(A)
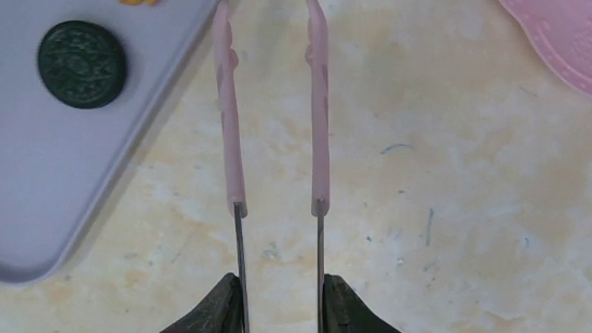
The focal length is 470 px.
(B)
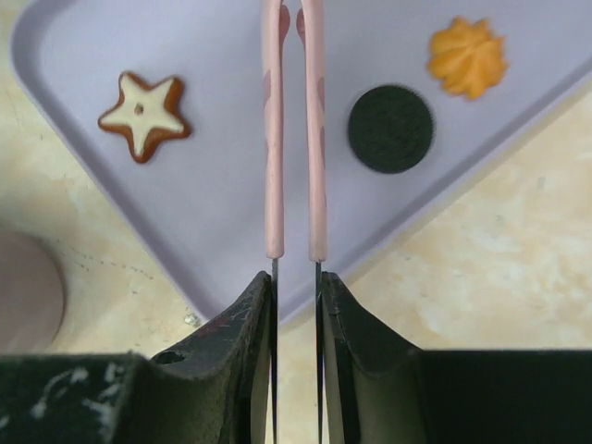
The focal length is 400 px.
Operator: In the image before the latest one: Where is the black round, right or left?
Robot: left
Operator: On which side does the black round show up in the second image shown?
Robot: right
